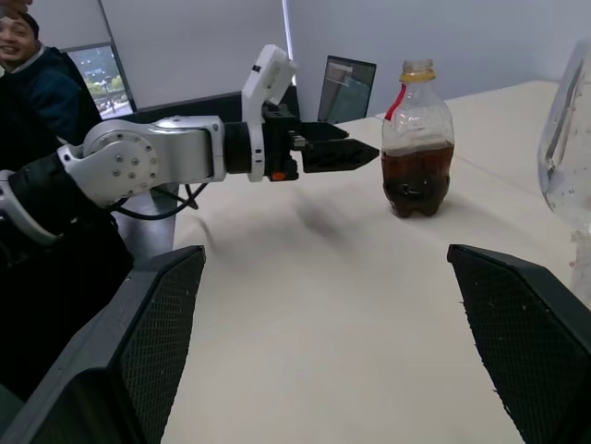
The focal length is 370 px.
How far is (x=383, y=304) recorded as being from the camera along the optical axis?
280mm

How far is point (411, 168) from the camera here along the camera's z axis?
35.5 cm

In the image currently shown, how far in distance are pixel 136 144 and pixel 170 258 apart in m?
0.24

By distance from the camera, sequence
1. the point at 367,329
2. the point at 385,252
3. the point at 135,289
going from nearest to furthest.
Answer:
the point at 135,289, the point at 367,329, the point at 385,252

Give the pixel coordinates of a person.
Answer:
(27, 65)

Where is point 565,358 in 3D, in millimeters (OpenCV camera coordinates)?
(46, 23, 61)

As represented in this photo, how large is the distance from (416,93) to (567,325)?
30.5cm

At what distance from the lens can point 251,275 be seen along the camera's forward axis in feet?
1.11

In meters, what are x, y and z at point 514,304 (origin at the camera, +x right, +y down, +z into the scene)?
(0.046, 0.017, 0.075)

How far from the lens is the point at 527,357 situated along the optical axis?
0.232ft

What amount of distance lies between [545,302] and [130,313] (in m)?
0.08

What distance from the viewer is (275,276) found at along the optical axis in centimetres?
33.2

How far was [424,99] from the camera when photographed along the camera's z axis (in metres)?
0.33

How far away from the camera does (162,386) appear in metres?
0.07

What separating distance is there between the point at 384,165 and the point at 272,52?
150mm

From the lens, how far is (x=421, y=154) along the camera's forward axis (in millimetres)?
349

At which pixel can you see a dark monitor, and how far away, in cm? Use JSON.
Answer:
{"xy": [347, 88], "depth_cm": 93.3}

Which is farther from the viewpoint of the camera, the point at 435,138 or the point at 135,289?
the point at 435,138
